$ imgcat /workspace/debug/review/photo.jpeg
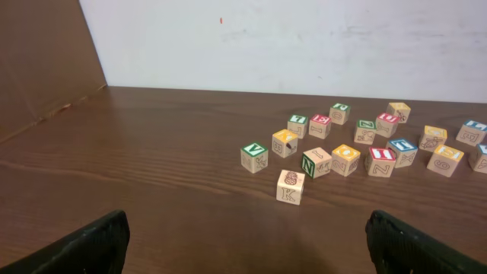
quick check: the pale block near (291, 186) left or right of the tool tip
right
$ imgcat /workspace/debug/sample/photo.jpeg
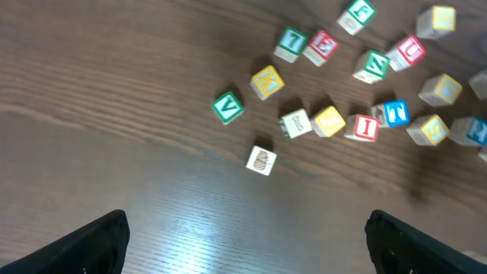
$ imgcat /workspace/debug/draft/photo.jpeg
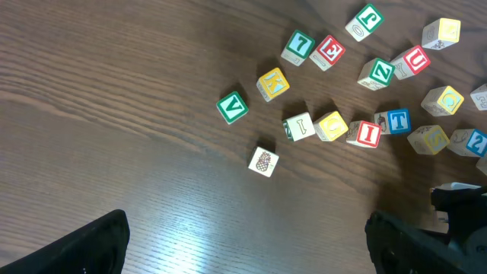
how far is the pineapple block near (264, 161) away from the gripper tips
216 mm
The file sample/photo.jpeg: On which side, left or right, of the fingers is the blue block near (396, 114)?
right
